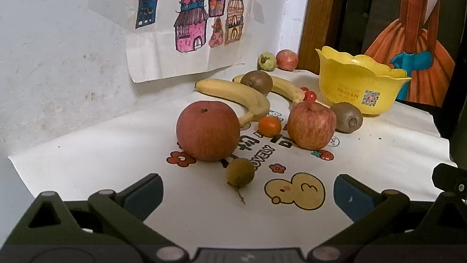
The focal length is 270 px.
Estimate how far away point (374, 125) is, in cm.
47.1
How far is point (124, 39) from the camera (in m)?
0.314
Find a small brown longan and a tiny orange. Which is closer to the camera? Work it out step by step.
Small brown longan: pixel (240, 172), depth ≈ 24.3 cm
Tiny orange: pixel (269, 126), depth ≈ 35.7 cm
Compare the depths: 24.3 < 35.7
Closer to the camera: small brown longan
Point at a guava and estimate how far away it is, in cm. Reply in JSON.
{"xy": [267, 60], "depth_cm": 70.8}
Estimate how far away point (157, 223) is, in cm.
18.9
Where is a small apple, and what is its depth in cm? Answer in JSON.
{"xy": [286, 59], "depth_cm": 75.3}
